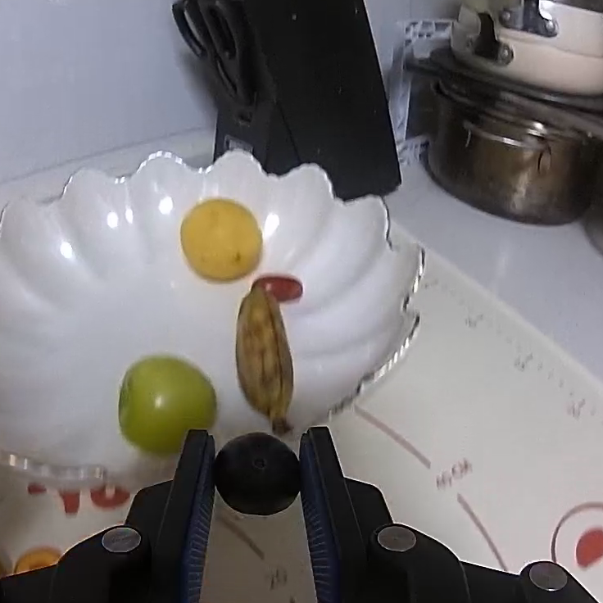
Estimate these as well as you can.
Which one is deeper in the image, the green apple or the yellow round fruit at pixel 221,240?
yellow round fruit
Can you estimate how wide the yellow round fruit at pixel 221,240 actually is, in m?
0.055
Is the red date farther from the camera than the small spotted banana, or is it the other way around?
red date
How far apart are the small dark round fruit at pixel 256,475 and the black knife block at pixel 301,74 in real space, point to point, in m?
0.324
